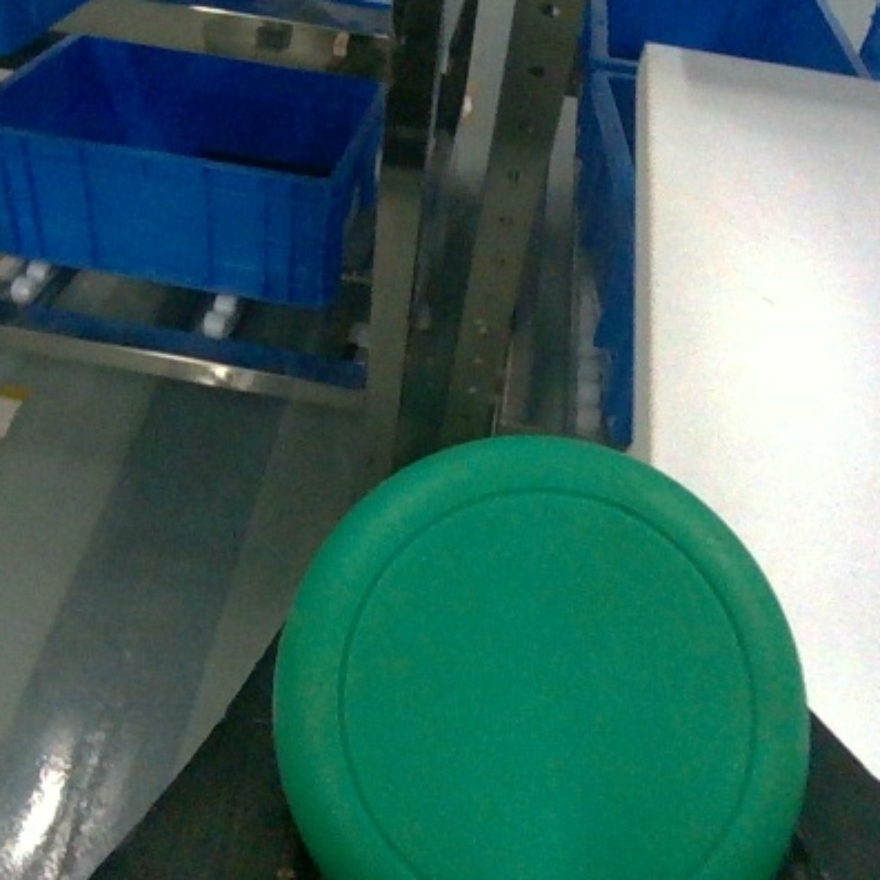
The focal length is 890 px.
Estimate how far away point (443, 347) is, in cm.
101.4
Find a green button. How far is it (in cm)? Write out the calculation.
Pixel: (536, 667)
Endpoints: (278, 657), (798, 657)
Apparent span = 798 − 278 = 520 px
Physical span ≈ 3.9 cm
Distance from the camera = focal length × physical span / apparent span = 890 × 3.9 / 520 = 6.7 cm
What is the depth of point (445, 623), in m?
0.065
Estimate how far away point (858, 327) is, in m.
0.424
